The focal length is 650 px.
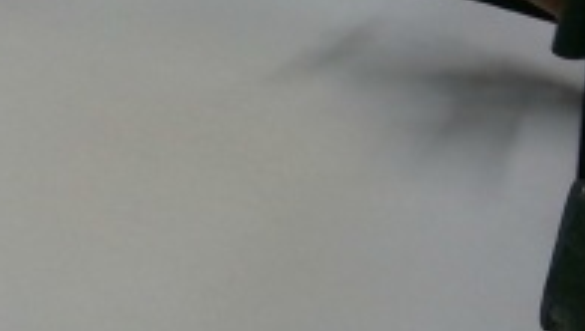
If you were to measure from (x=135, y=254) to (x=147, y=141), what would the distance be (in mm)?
84

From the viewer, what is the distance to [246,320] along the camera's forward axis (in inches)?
9.00

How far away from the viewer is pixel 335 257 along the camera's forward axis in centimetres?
27.1

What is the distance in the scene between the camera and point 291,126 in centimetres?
35.4

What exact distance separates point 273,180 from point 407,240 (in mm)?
65

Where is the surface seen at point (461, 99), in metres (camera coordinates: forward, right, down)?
(0.425, 0.100, -0.040)

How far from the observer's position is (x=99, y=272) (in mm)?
230

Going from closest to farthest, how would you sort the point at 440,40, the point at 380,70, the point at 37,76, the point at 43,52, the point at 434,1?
1. the point at 37,76
2. the point at 43,52
3. the point at 380,70
4. the point at 440,40
5. the point at 434,1

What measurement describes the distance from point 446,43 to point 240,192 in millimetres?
270

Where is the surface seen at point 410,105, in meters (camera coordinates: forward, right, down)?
(0.406, 0.067, -0.035)

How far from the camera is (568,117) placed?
43.8 centimetres

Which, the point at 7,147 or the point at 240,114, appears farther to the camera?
the point at 240,114

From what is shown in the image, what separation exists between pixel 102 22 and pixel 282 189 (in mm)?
200

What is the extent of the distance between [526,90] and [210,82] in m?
0.211

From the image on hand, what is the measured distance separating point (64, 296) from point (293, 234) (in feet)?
0.332

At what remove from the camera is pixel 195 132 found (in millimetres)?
329

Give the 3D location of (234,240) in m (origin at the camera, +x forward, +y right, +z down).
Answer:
(0.265, -0.024, 0.030)

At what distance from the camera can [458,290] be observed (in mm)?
271

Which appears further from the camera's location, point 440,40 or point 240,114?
point 440,40

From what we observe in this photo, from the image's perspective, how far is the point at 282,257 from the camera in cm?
26.2

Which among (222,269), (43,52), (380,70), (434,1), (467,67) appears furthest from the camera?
(434,1)

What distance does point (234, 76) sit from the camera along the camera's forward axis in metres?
0.394

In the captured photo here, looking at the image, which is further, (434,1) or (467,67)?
(434,1)
